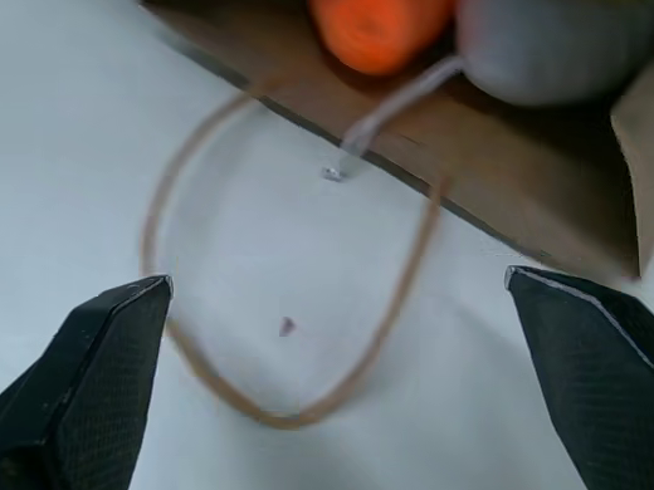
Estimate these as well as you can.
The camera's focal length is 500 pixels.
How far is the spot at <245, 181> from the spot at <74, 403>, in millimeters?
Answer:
123 millimeters
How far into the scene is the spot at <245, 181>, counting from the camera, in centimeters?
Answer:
17.5 centimeters
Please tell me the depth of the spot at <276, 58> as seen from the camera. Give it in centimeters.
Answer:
20.0 centimeters
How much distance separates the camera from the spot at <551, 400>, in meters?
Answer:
0.090 meters
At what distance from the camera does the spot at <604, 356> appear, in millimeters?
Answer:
75 millimeters
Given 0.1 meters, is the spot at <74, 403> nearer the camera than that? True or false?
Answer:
true
